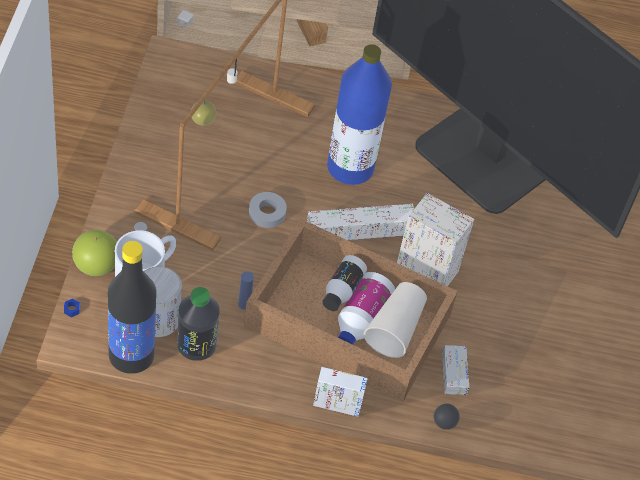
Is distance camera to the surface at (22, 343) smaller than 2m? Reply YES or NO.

NO.

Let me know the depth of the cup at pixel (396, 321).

2.56m.

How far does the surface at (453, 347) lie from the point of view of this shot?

2.63m.

